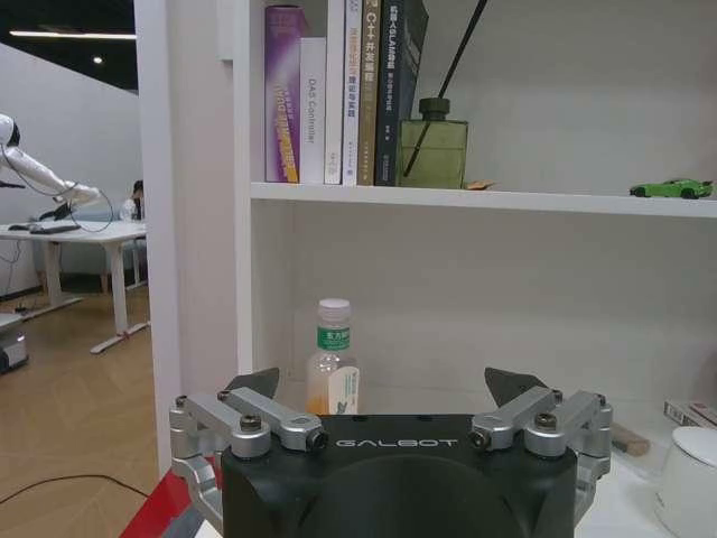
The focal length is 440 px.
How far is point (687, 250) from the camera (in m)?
0.708
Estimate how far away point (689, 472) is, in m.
0.444
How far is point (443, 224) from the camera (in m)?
0.726
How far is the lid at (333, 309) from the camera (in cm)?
52.2
